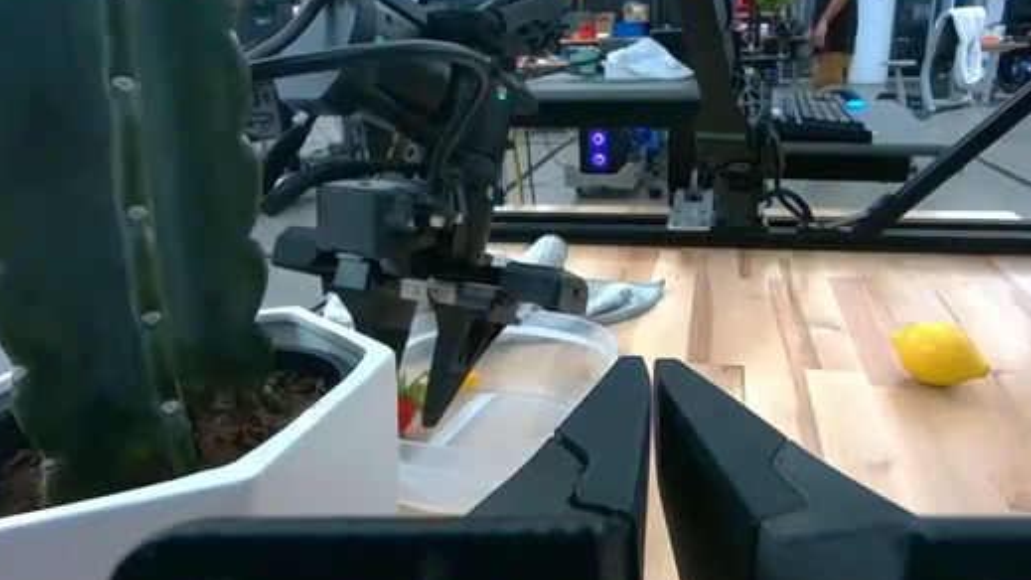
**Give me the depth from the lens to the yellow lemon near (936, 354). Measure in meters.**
0.469 m

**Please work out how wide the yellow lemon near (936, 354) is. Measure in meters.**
0.052 m

